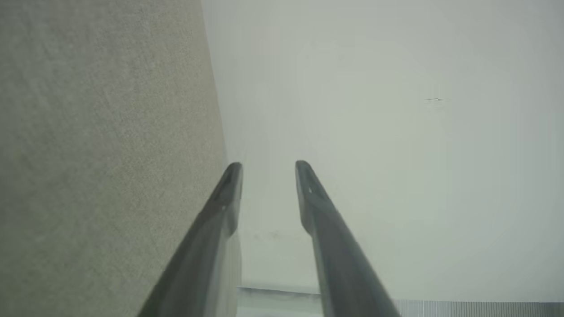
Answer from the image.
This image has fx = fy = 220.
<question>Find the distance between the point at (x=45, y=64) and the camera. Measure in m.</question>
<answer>0.098 m.</answer>
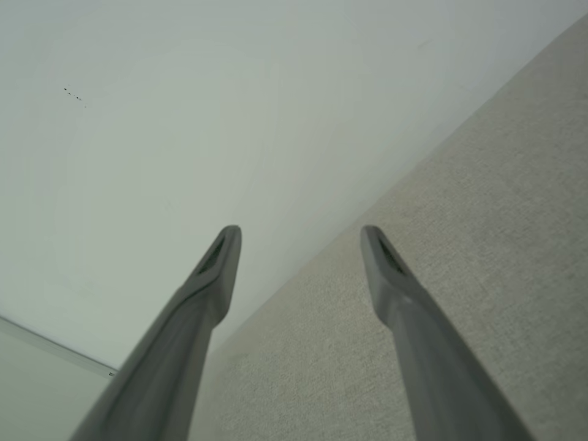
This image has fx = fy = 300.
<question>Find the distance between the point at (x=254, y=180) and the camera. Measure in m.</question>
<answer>0.614 m.</answer>
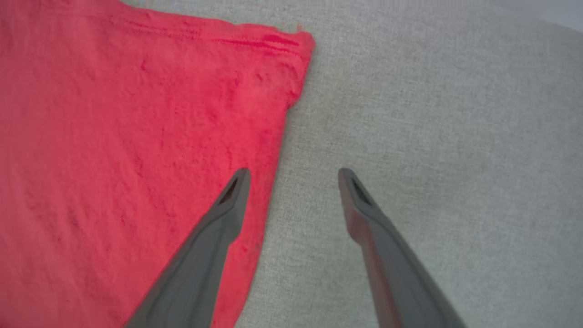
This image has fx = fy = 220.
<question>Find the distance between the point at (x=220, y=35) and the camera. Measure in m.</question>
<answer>0.160 m.</answer>
